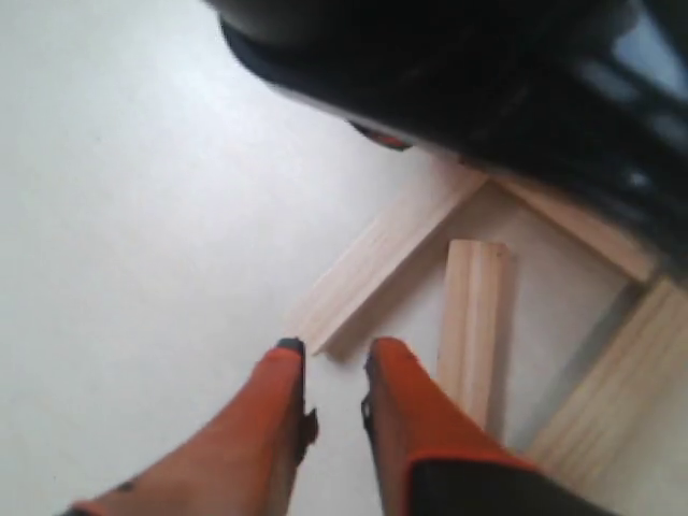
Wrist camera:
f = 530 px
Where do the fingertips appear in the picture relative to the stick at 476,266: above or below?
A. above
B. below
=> B
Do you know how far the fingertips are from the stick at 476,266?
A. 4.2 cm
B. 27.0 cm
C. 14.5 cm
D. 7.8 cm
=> D
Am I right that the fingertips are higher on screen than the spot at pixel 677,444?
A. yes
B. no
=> A
